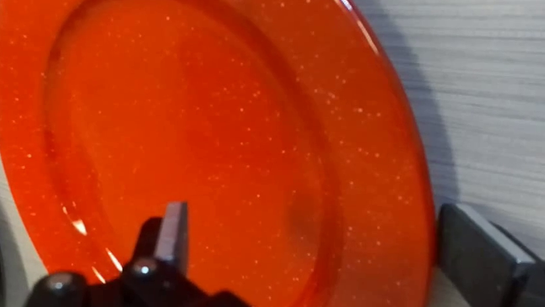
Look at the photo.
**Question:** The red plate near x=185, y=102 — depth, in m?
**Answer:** 0.220 m

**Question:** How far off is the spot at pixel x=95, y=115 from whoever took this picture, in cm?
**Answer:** 25.8 cm

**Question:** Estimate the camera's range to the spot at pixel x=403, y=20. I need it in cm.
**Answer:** 16.2 cm

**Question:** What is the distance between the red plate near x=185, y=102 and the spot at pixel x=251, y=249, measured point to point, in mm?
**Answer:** 75 mm

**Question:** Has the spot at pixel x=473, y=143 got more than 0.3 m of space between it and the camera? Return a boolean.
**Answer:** false

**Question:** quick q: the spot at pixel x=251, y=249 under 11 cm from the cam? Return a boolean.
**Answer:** false

